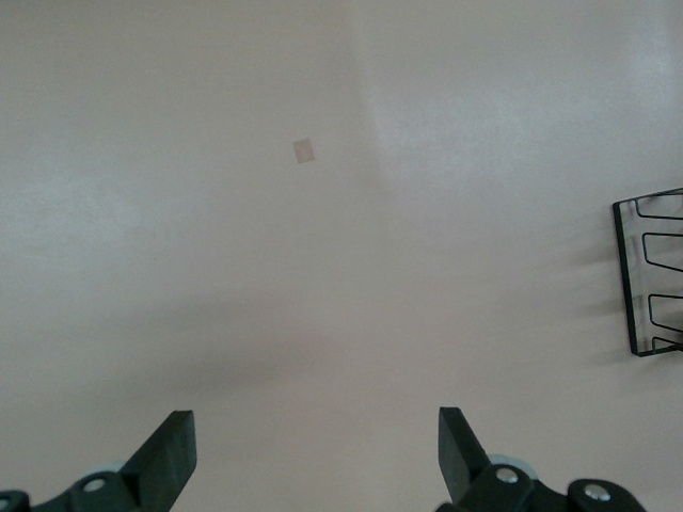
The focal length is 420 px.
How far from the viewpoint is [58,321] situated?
1.897ft

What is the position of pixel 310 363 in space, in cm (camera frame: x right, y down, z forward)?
(-5.0, 14.6, 59.1)

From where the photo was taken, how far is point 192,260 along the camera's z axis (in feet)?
1.88

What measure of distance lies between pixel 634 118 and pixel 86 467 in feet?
3.02

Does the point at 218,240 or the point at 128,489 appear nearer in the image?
the point at 128,489

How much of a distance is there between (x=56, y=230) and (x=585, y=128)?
2.425 feet

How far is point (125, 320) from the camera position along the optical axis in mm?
580

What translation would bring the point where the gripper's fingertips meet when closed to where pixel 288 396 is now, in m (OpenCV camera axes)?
(-0.071, 0.133, 0.431)

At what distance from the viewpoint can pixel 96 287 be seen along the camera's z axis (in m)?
0.57

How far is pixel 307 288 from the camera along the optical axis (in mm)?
579

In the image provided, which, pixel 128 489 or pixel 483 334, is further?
pixel 483 334

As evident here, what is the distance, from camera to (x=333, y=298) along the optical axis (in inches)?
22.88

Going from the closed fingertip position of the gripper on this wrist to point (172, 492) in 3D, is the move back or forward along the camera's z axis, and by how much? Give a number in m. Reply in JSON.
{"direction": "back", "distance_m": 0.035}

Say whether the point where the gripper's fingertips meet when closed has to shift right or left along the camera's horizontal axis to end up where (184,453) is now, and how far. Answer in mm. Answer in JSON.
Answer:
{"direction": "left", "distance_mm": 45}

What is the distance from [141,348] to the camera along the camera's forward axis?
1.918ft

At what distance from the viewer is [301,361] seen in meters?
0.59

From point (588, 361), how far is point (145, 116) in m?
0.71

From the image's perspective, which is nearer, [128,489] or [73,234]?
[128,489]

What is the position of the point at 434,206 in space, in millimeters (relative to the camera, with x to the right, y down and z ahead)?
(124, -75, 569)

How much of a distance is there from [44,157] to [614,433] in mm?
900

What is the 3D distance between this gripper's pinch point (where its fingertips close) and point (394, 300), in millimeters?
426

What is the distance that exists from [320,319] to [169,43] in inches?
16.55

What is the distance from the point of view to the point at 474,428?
0.60 meters

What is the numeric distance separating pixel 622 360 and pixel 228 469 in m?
0.60

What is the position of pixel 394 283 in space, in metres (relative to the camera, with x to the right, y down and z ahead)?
(0.069, 0.032, 0.580)
